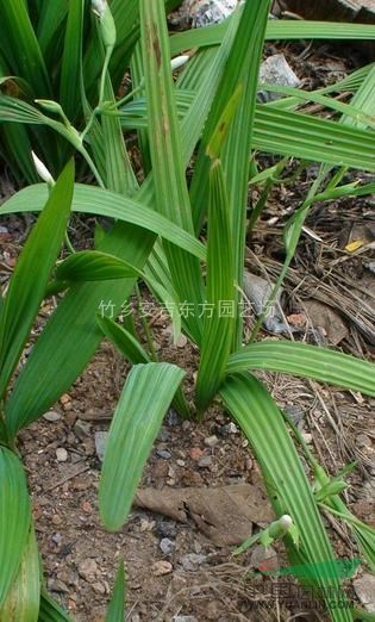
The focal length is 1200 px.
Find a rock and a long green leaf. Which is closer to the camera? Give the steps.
Rock: pixel (276, 76), depth ≈ 136.2 cm
Long green leaf: pixel (86, 300), depth ≈ 96.5 cm
Compare the depths: 96.5 < 136.2
Answer: long green leaf
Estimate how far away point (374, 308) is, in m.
1.198
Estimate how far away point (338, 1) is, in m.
1.421
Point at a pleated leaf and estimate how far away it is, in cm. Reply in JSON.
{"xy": [218, 293], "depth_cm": 93.5}
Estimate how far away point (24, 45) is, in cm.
111.7
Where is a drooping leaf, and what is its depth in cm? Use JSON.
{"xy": [133, 436], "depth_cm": 82.9}
